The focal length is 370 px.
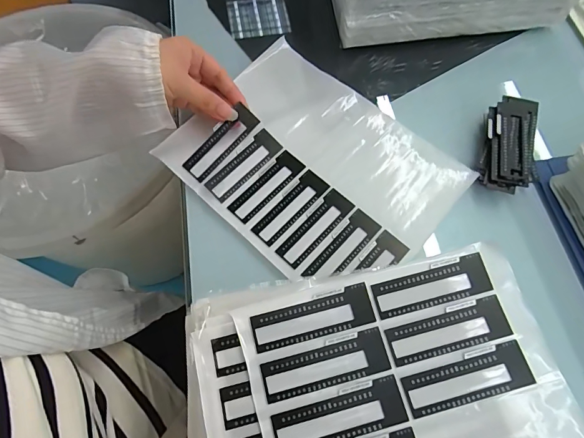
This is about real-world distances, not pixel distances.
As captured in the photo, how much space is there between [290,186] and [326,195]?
0.119 feet

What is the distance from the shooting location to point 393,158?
0.376 meters

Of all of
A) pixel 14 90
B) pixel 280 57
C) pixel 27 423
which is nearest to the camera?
pixel 27 423

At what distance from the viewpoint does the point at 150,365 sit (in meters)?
0.418

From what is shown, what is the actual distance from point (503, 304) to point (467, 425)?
8.7 centimetres

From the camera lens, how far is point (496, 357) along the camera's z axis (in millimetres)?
254

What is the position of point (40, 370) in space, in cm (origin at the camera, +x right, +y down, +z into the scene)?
(-17.9, 10.8, 26.0)

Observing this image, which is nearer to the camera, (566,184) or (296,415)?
(296,415)

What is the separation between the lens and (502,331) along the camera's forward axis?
0.260 metres

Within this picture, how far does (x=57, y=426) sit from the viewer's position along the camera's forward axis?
255 millimetres

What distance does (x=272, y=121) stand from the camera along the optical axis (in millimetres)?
386

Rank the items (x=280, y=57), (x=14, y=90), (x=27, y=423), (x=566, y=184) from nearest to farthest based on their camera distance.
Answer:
1. (x=27, y=423)
2. (x=14, y=90)
3. (x=566, y=184)
4. (x=280, y=57)

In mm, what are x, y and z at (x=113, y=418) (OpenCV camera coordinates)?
(-171, 190, 350)

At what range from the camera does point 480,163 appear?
1.199ft

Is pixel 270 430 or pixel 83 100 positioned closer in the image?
pixel 270 430

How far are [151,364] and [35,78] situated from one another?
31.2 centimetres

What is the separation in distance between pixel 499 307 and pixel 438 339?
52mm

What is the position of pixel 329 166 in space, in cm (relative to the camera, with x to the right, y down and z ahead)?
(3.8, -5.4, 37.3)

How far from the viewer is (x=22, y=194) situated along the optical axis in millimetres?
688

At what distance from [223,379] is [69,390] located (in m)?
0.130

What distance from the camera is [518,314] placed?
0.265 m

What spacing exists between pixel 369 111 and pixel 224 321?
0.269 meters
